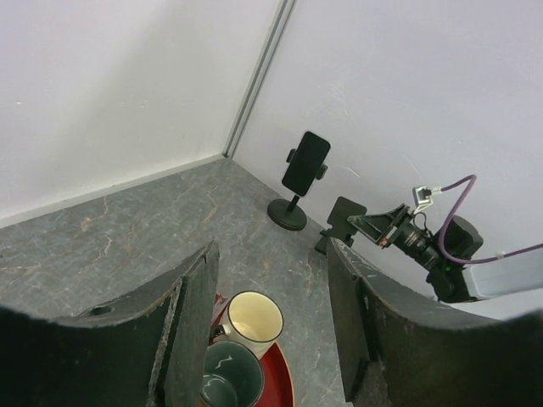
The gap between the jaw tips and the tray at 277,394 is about 17.4 inches.
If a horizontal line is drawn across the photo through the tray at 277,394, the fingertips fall above it.
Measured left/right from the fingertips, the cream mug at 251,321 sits 1.4 inches left.
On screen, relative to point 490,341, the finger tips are higher.
